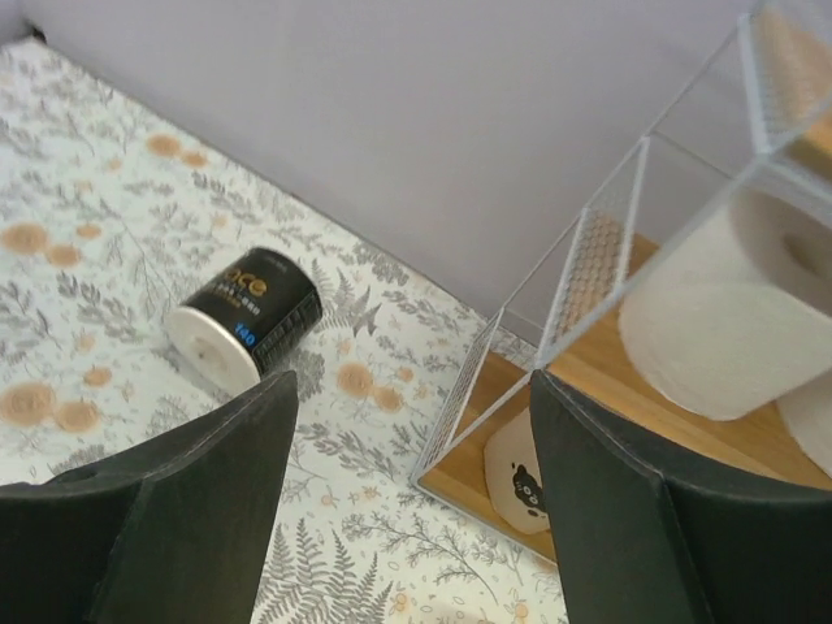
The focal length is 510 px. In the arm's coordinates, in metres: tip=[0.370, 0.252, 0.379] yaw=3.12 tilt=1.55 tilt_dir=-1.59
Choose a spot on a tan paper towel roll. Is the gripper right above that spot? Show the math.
Tan paper towel roll: at (804, 408)
Going straight down, the gripper lands at: (283, 600)
Error right in the picture ≈ 0.302 m
Error up in the picture ≈ 0.090 m
Picture right, in the arm's axes = (cos(yaw), sin(yaw)) = (cos(3.12), sin(3.12)) = (-1.000, 0.022)
Picture up, in the arm's axes = (-sin(yaw), cos(yaw)) = (-0.022, -1.000)
Move = error right * picture right + error up * picture up = 0.302 * (-1.000, 0.022) + 0.090 * (-0.022, -1.000) = (-0.304, -0.083) m
Goal = tip + move = (0.370, 0.252) + (-0.304, -0.083) = (0.066, 0.169) m
Length of the move = sqrt((-0.304)^2 + (-0.083)^2) = 0.315 m
Lined up (within 0.02 m)? 0.315 >= 0.02, so no
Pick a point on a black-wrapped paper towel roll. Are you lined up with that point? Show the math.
Black-wrapped paper towel roll: at (241, 324)
Going straight down, the gripper lands at: (283, 600)
Error right in the picture ≈ -0.077 m
Error up in the picture ≈ 0.183 m
Picture right, in the arm's axes = (cos(yaw), sin(yaw)) = (cos(3.12), sin(3.12)) = (-1.000, 0.022)
Picture up, in the arm's axes = (-sin(yaw), cos(yaw)) = (-0.022, -1.000)
Move = error right * picture right + error up * picture up = -0.077 * (-1.000, 0.022) + 0.183 * (-0.022, -1.000) = (0.073, -0.185) m
Goal = tip + move = (0.370, 0.252) + (0.073, -0.185) = (0.443, 0.067) m
Length of the move = sqrt(0.073^2 + (-0.185)^2) = 0.199 m
Lined up (within 0.02 m)? 0.199 >= 0.02, so no
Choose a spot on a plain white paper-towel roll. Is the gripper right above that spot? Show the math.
Plain white paper-towel roll: at (726, 328)
Going straight down, the gripper lands at: (283, 600)
Error right in the picture ≈ 0.194 m
Error up in the picture ≈ 0.096 m
Picture right, in the arm's axes = (cos(yaw), sin(yaw)) = (cos(3.12), sin(3.12)) = (-1.000, 0.022)
Picture up, in the arm's axes = (-sin(yaw), cos(yaw)) = (-0.022, -1.000)
Move = error right * picture right + error up * picture up = 0.194 * (-1.000, 0.022) + 0.096 * (-0.022, -1.000) = (-0.196, -0.092) m
Goal = tip + move = (0.370, 0.252) + (-0.196, -0.092) = (0.174, 0.160) m
Length of the move = sqrt((-0.196)^2 + (-0.092)^2) = 0.217 m
Lined up (within 0.02 m)? 0.217 >= 0.02, so no
